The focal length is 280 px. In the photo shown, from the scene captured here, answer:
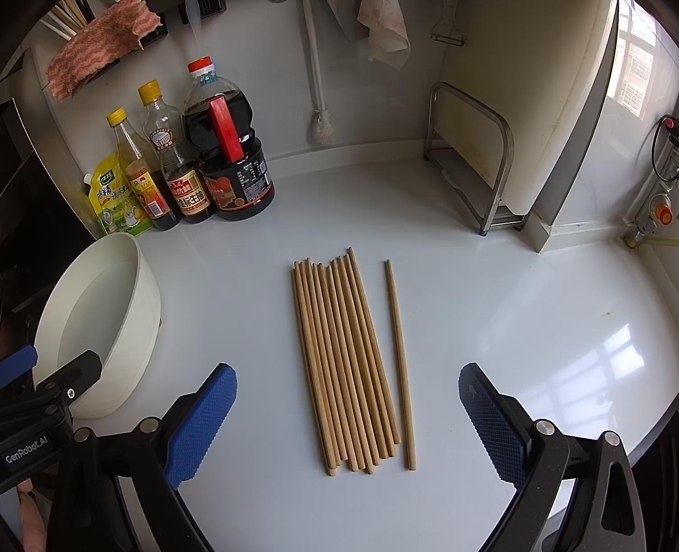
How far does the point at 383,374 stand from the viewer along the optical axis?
0.254m

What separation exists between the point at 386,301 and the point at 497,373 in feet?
0.481

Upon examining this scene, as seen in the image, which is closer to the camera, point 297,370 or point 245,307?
point 297,370

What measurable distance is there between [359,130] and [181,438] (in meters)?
0.485

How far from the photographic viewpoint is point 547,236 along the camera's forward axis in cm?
30.3

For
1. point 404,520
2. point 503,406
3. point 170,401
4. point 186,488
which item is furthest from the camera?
point 170,401

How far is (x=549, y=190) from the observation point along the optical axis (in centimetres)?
28.7

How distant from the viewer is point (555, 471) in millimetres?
40

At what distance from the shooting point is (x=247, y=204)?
0.397 meters

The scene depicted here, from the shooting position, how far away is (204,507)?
0.586 ft

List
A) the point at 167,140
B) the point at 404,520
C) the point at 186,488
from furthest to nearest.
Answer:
the point at 167,140 > the point at 186,488 > the point at 404,520

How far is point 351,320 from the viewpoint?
0.292 metres

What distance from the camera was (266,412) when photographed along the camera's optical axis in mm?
243

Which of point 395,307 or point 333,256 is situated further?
point 333,256

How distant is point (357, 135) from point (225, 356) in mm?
403

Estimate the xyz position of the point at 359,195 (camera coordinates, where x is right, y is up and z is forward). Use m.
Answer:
(0.030, 0.127, 0.424)

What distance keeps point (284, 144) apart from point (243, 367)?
367 mm

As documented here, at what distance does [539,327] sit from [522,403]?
0.324 feet

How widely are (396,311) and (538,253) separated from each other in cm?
24.1

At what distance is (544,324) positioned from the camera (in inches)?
10.44

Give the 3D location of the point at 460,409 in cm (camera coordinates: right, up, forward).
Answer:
(11.7, -12.8, 22.7)

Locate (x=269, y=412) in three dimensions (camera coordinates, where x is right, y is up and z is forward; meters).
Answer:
(-0.071, -0.133, 0.243)

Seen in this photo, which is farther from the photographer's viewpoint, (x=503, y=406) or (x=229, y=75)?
(x=229, y=75)
